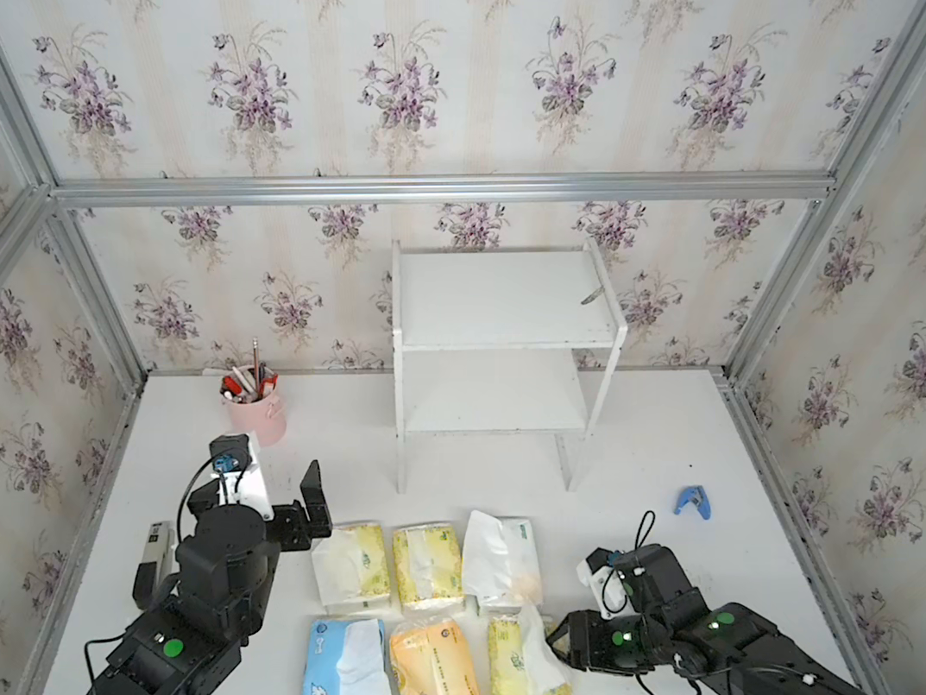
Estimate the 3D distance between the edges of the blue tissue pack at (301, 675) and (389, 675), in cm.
11.4
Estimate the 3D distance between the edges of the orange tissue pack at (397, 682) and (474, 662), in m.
0.105
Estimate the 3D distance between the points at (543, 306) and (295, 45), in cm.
47.6
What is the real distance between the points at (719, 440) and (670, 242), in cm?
36.6
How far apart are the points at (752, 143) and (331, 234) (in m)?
0.660
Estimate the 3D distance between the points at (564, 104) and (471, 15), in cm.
18.0
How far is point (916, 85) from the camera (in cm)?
84.0
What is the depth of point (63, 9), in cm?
79.2
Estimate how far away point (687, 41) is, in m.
0.842
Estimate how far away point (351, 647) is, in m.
0.828
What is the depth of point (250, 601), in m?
0.545
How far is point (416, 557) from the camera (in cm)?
92.8
